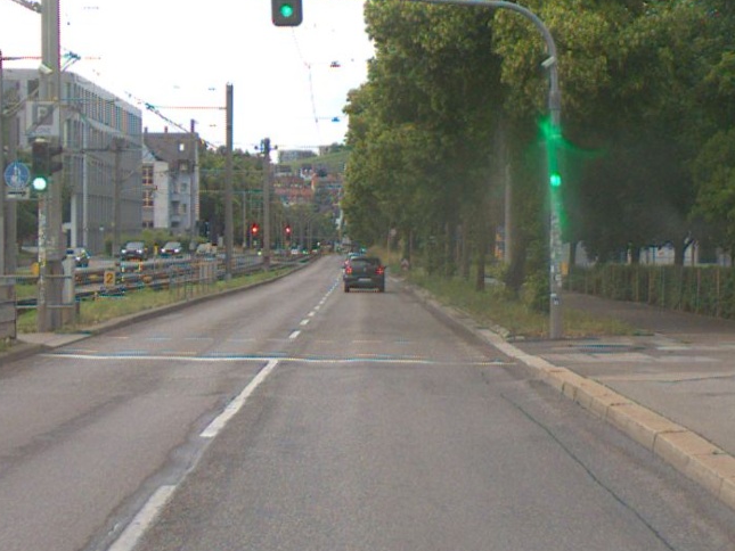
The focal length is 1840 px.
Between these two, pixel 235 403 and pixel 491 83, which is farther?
pixel 491 83

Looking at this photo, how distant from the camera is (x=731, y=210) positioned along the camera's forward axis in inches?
1306

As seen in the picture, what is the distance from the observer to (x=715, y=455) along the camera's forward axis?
12.2m

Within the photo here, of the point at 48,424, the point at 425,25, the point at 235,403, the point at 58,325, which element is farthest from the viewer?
the point at 425,25

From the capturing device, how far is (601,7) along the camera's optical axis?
37.7 meters

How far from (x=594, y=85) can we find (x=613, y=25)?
12.3 ft

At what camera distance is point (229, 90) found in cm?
7604

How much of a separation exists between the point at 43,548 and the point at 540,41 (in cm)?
2623

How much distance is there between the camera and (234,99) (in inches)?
2997

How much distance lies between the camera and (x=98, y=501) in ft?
35.2

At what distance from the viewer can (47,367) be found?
76.5ft

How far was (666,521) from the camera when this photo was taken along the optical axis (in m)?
10.0

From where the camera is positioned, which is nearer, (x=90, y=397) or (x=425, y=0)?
(x=90, y=397)

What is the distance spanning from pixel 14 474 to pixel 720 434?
4.99 m

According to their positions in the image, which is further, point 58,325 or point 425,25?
point 425,25

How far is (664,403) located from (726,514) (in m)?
5.81

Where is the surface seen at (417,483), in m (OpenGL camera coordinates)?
(0.31, -1.24, -11.56)

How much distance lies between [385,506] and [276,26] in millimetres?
20744

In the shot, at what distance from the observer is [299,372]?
2276cm

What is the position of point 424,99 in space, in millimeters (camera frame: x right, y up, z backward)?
(1269, 3743, -40871)

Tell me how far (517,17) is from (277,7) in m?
6.46

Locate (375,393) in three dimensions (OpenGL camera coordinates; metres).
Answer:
(0.09, -1.19, -19.51)

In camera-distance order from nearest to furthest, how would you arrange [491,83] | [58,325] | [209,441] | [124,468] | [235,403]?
[124,468], [209,441], [235,403], [58,325], [491,83]
